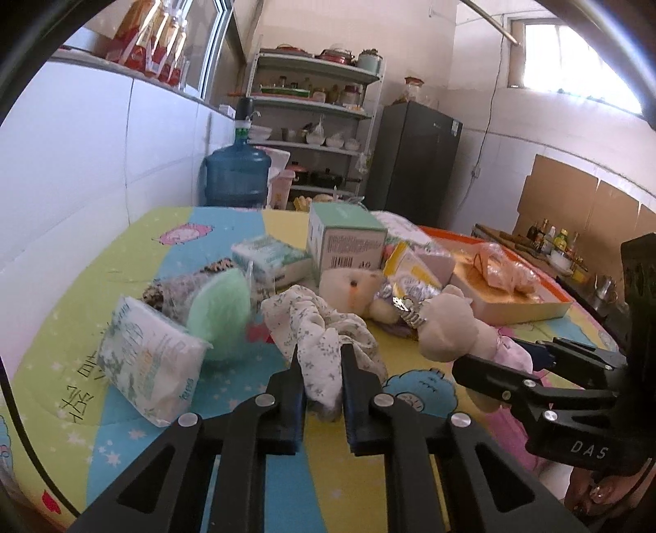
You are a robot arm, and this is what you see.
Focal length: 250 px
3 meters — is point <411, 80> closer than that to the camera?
yep

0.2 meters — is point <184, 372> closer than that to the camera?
yep

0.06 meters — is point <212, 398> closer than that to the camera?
nope

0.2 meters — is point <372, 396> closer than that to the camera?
yep

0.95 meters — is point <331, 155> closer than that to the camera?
nope

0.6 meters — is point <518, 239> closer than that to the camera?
nope

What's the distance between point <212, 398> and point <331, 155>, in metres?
2.238 meters

